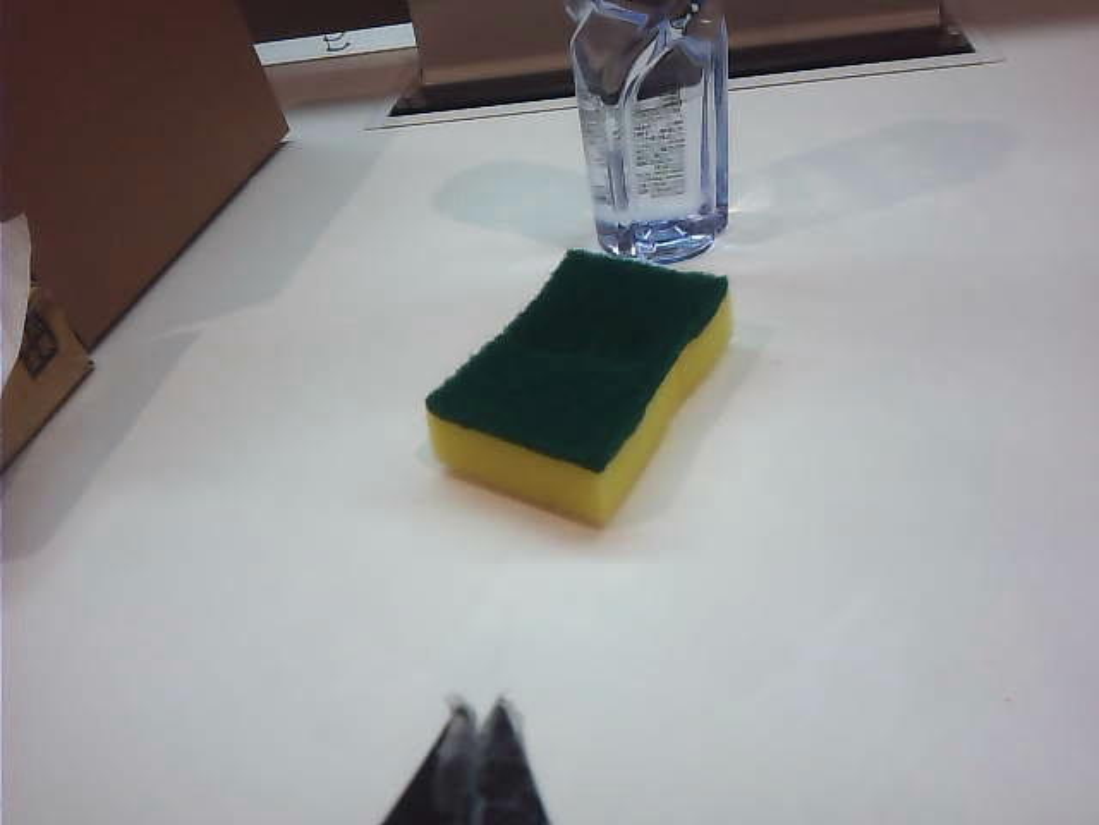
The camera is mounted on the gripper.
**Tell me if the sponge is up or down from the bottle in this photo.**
down

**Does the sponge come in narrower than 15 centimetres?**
yes

